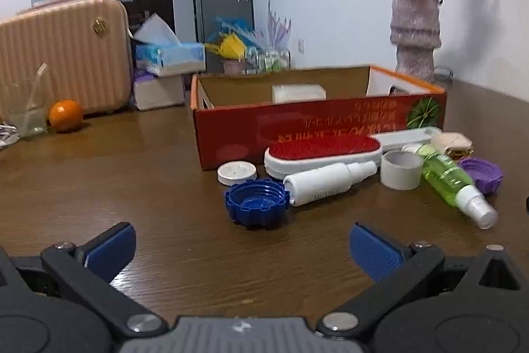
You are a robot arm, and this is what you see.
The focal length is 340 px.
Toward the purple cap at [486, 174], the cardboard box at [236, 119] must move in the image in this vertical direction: down.
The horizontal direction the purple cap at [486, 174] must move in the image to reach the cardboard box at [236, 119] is left.
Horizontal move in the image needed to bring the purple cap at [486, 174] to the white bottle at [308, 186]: left.
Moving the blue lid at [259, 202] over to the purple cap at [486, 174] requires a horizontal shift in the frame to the right.
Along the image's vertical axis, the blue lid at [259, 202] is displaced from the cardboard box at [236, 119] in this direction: down.
